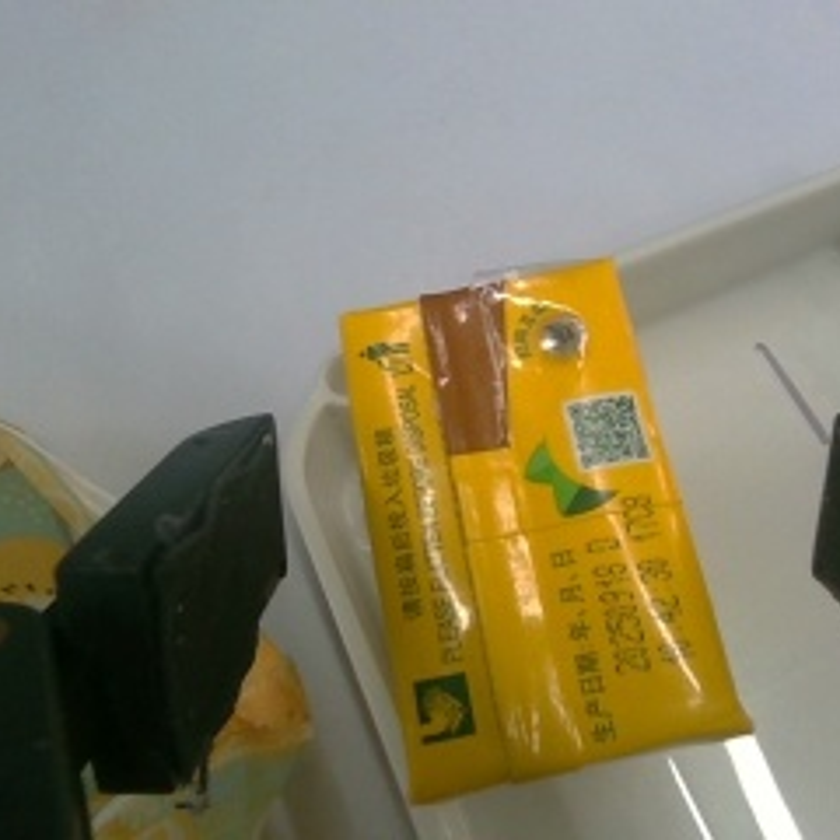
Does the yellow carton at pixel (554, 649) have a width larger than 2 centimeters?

Yes

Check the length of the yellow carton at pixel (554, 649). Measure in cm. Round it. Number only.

6

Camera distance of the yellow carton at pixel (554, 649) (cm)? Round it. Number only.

9

